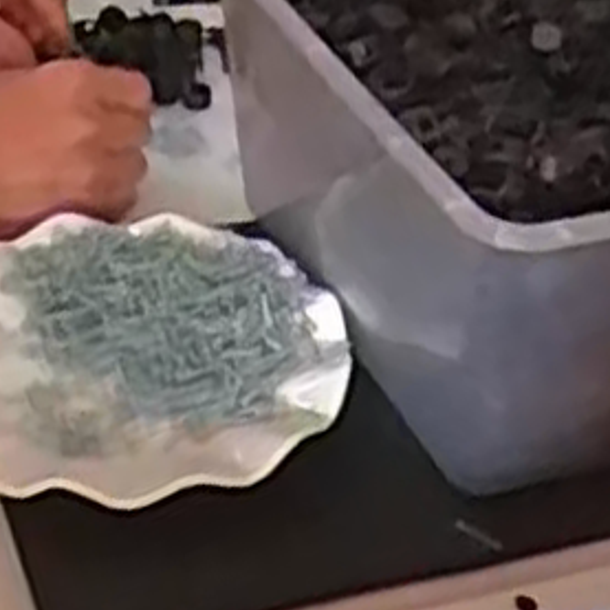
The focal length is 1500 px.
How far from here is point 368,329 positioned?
63.3 centimetres

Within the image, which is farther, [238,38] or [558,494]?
[238,38]

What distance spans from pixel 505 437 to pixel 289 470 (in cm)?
8.5

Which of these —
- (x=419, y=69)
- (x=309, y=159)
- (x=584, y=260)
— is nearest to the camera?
(x=584, y=260)

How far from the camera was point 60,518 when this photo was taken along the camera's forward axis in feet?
1.769

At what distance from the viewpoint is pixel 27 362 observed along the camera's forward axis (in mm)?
631

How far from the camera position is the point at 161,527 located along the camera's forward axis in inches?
21.55

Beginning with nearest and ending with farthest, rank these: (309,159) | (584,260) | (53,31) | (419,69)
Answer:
(584,260) < (419,69) < (309,159) < (53,31)

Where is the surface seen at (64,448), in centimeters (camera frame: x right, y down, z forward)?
(-9.3, 5.6, 58.7)

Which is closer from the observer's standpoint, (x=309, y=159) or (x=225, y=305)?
(x=225, y=305)

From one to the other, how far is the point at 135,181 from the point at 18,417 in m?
0.201

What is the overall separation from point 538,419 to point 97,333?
19.0 centimetres

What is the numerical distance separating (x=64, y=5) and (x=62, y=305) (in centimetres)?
32.8

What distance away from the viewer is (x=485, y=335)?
0.548m

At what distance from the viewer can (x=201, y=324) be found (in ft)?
2.101

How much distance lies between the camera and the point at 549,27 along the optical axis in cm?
69.0

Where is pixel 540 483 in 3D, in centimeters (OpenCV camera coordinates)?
(9.3, 7.1, 59.1)

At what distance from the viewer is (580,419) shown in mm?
574

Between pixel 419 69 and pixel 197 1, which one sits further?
pixel 197 1

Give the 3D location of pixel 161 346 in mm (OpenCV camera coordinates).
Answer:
(-60, 18, 637)

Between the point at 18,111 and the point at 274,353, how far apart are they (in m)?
0.180

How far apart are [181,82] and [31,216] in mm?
206

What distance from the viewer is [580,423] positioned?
576 mm
